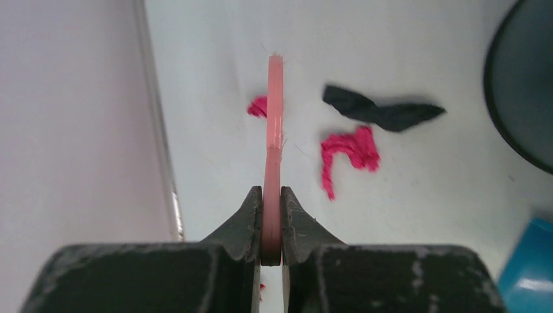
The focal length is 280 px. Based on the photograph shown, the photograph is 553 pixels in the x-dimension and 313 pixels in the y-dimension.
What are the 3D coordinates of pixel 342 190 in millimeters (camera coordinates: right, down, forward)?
(85, 43, 374)

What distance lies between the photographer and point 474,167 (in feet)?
1.022

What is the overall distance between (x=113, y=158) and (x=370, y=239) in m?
0.425

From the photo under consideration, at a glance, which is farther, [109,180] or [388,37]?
[109,180]

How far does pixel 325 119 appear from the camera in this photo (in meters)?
0.371

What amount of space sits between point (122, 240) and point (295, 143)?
1.112 feet

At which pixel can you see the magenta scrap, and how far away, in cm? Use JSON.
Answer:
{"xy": [349, 150], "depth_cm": 35.6}

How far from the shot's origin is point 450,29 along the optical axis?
30.5cm

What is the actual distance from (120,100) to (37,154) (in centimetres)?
16.2

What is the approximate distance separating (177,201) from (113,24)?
0.334 meters

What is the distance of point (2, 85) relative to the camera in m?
0.345

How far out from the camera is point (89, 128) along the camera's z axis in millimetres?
437

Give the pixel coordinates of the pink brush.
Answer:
[274, 111]

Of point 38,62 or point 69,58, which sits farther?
point 69,58

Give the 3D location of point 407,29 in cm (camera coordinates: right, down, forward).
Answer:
(15.0, -14.8, 32.1)

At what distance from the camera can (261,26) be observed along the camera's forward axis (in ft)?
1.285

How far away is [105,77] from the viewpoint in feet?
1.544

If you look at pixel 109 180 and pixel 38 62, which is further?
pixel 109 180

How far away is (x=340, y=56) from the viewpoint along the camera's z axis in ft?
1.163
